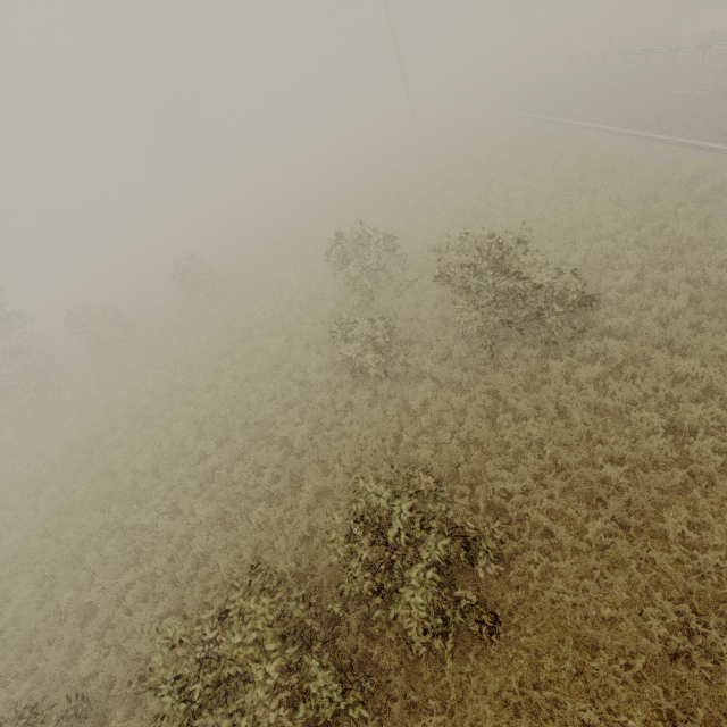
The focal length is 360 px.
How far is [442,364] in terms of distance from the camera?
11.3 meters

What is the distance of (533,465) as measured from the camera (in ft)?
26.5

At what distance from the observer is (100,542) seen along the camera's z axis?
1127 cm

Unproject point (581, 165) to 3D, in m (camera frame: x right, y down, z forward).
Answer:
(10.27, -9.36, 17.16)

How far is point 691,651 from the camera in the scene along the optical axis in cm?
540

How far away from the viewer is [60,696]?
832cm

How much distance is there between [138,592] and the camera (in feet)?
30.5

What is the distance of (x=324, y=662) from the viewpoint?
5.66 meters

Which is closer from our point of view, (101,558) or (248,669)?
(248,669)

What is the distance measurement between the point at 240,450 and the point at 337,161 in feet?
111

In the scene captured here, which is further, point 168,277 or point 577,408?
point 168,277

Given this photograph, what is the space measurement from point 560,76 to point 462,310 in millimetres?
30188

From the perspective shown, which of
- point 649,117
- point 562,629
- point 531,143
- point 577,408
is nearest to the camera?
point 562,629

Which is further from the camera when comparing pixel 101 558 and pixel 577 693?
pixel 101 558

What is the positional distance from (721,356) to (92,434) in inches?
861

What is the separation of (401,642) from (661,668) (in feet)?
13.4

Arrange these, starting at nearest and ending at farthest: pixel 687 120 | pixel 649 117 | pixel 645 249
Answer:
pixel 645 249 < pixel 687 120 < pixel 649 117

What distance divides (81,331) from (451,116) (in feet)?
107

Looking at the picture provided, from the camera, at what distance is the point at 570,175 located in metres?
16.5

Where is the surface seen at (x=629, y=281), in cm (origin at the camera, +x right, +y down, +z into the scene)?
(786, -243, 1073)
